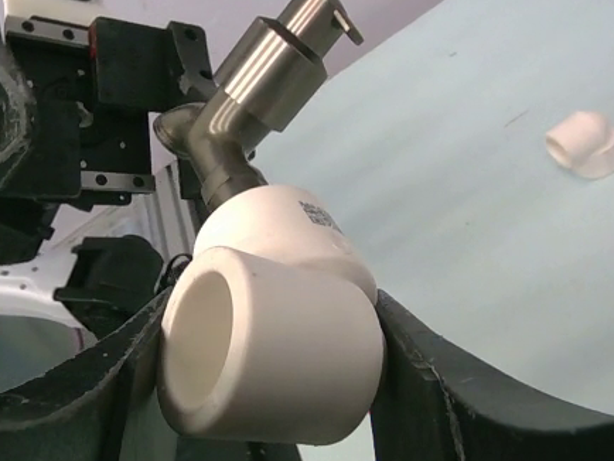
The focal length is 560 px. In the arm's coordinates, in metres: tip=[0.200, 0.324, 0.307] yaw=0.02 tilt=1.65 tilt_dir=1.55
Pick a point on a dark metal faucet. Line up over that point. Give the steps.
Dark metal faucet: pixel (272, 71)
Spot straight below the gripper: (276, 299)
Error right in the picture: about 0.017 m
Error up in the picture: about 0.058 m
Picture right, in the arm's axes = (cos(yaw), sin(yaw)) = (cos(0.02), sin(0.02)) = (1.000, 0.020)
Picture up, in the arm's axes = (-sin(yaw), cos(yaw)) = (-0.020, 1.000)
Move = error right * picture right + error up * picture up = 0.017 * (1.000, 0.020) + 0.058 * (-0.020, 1.000) = (0.016, 0.058) m
Goal = tip + move = (0.200, 0.324) + (0.016, 0.058) = (0.216, 0.382) m
Length of the move = sqrt(0.016^2 + 0.058^2) = 0.060 m
Lined up already (within 0.02 m)? 0.060 >= 0.02, so no
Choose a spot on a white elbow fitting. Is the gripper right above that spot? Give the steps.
White elbow fitting: pixel (583, 144)
Spot straight below the gripper: (276, 299)
Error right in the picture: about 0.135 m
Error up in the picture: about 0.244 m
Picture right, in the arm's axes = (cos(yaw), sin(yaw)) = (cos(0.02), sin(0.02)) = (1.000, 0.020)
Picture up, in the arm's axes = (-sin(yaw), cos(yaw)) = (-0.020, 1.000)
Move = error right * picture right + error up * picture up = 0.135 * (1.000, 0.020) + 0.244 * (-0.020, 1.000) = (0.130, 0.247) m
Goal = tip + move = (0.200, 0.324) + (0.130, 0.247) = (0.330, 0.571) m
Length of the move = sqrt(0.130^2 + 0.247^2) = 0.279 m
Lined up (within 0.02 m)? 0.279 >= 0.02, so no
